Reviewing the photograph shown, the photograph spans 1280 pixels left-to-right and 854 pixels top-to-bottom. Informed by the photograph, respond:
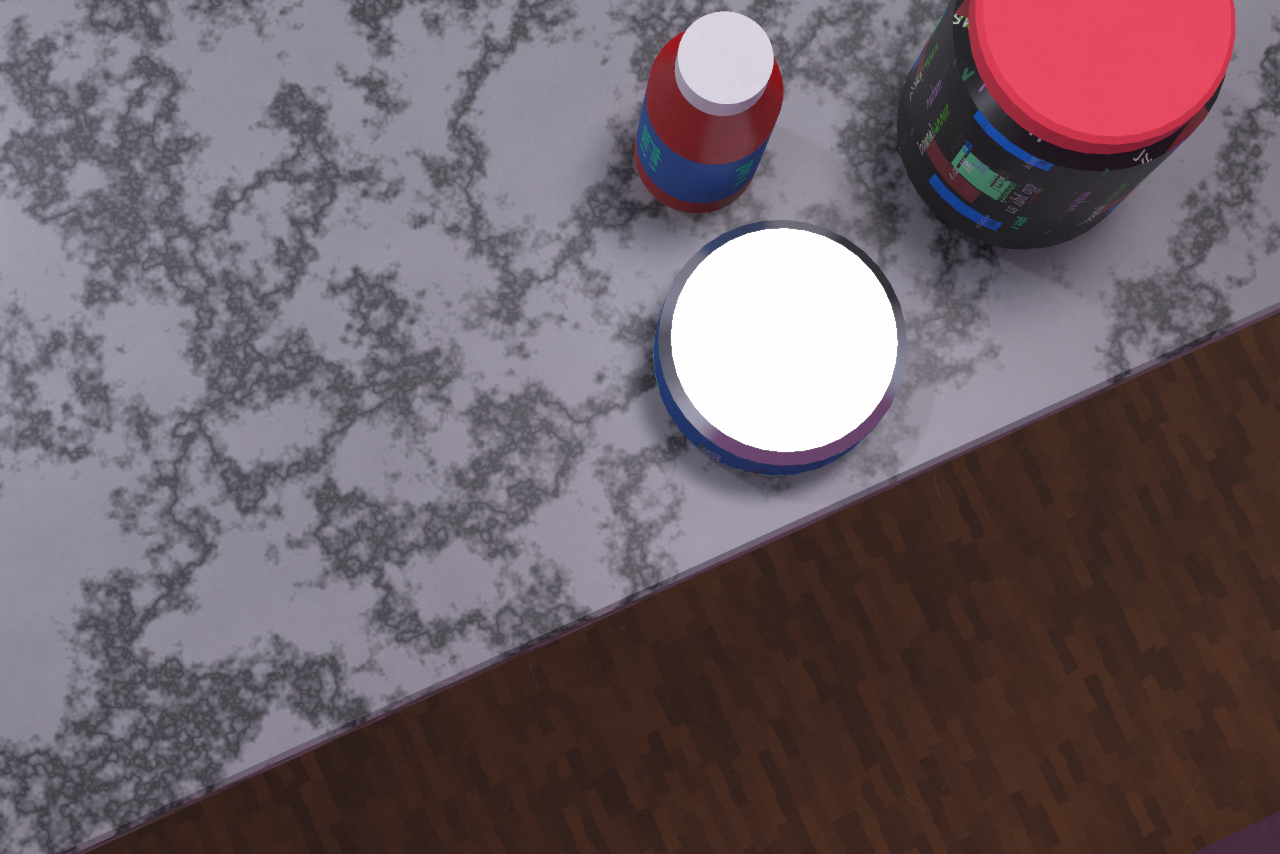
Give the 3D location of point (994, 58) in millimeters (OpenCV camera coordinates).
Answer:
(108, -112, 732)

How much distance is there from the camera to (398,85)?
0.85 m

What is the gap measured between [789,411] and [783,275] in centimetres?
4.7

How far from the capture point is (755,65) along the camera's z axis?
74.9 centimetres

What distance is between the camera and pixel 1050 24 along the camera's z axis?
73.4 centimetres

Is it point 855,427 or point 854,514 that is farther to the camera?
point 854,514

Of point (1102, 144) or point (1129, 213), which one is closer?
point (1102, 144)

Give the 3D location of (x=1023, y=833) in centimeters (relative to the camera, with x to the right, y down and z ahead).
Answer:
(25.5, 27.0, 159.7)

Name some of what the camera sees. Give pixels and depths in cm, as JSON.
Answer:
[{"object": "bottle", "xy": [708, 113], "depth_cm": 75.9}]

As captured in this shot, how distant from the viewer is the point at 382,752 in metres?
1.58

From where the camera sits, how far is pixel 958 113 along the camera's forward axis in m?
0.77

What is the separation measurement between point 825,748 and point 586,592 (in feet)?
2.61

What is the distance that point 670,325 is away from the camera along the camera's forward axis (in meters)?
0.81

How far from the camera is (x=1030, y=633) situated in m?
1.62

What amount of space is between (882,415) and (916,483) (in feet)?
2.70

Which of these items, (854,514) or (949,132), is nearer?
(949,132)

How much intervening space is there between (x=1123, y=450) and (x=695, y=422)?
88.9 centimetres

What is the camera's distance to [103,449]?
82.8cm
